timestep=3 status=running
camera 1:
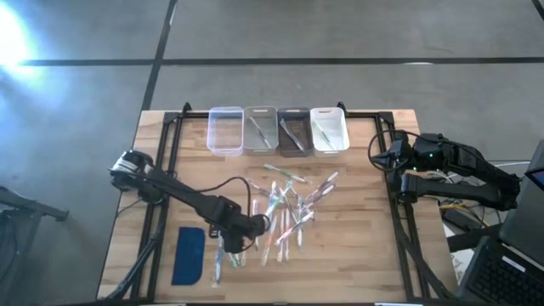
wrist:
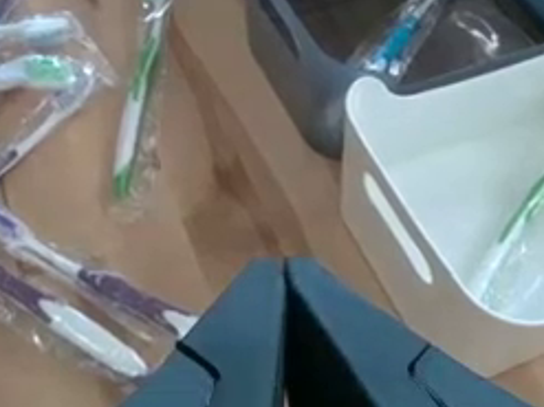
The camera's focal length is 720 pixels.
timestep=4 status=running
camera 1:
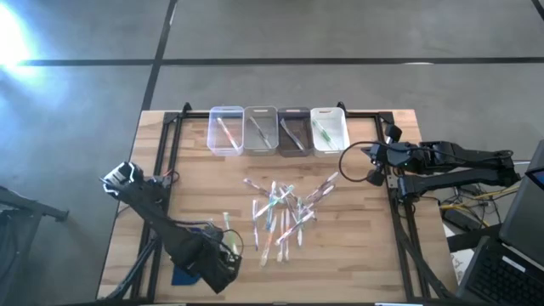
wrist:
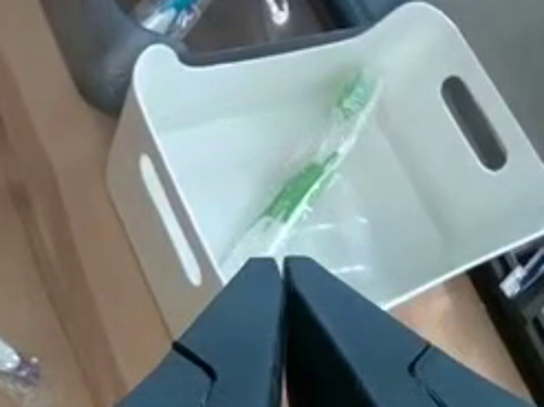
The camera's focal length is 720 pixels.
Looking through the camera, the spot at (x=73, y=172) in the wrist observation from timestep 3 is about 39.2 centimetres away.
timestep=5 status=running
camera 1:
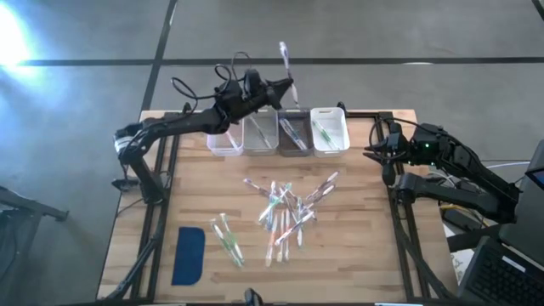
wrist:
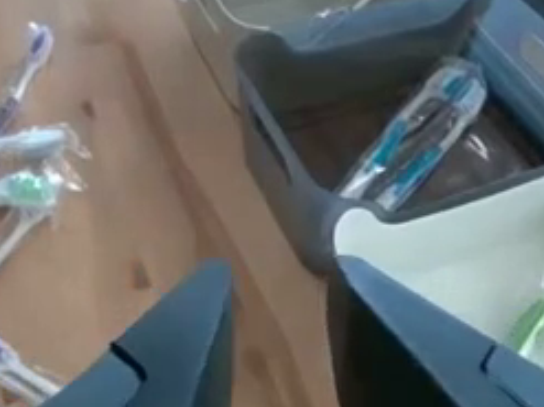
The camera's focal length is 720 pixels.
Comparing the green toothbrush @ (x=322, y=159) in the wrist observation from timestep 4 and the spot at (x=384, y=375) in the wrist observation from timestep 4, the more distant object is the green toothbrush @ (x=322, y=159) in the wrist observation from timestep 4.
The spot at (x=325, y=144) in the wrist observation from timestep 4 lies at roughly 40.6 centimetres from the camera.
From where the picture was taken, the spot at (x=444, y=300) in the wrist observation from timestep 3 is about 30.7 centimetres away.
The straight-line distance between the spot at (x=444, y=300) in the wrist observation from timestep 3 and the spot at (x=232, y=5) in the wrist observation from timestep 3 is 26.3 centimetres.
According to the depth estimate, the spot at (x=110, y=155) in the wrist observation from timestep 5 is 46.4 centimetres from the camera.
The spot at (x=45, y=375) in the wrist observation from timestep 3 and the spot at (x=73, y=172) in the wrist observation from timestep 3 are 11.7 centimetres apart.
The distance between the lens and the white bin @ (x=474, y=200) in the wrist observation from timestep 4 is 39.9 centimetres.
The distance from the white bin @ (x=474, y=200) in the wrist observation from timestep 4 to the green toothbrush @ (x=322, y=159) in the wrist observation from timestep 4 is 8.6 centimetres.
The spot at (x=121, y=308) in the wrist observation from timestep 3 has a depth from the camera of 34.3 centimetres.
